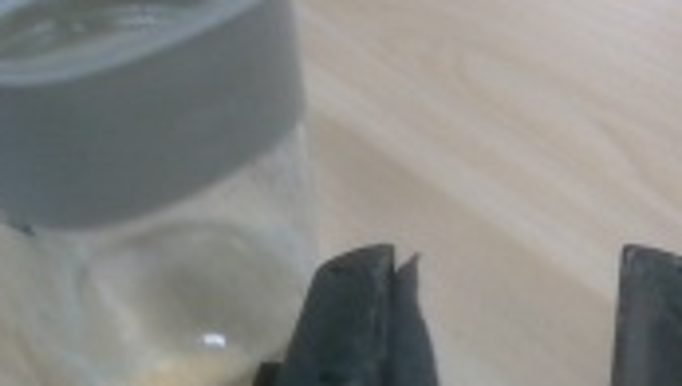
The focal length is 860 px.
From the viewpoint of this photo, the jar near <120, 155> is 17.0 centimetres away.
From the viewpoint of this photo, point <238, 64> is 17.6 centimetres away.
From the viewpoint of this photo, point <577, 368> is 22.2 centimetres away.
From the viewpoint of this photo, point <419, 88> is 33.2 centimetres away.
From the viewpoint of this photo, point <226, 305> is 24.8 centimetres away.
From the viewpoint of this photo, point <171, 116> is 17.1 centimetres away.
